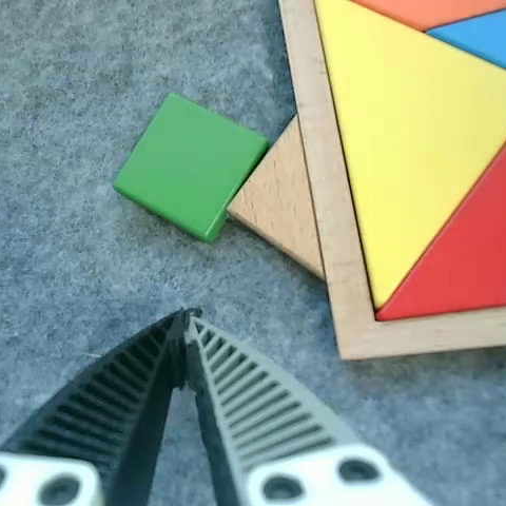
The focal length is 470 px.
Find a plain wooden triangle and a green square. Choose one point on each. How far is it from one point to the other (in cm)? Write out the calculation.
Plain wooden triangle: pixel (281, 200), depth ~ 13.8 cm
Green square: pixel (190, 167), depth ~ 14.5 cm
Offset in the image plane ~ 2.9 cm
Depth offset = 14.5 - 13.8 = 0.7 cm
Distance = sqrt(offset in the image plane**2 + depth offset**2) = sqrt(2.9**2 + 0.7**2) = 3.0 cm
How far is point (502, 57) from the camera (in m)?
0.125
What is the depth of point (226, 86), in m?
0.158
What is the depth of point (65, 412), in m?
0.092
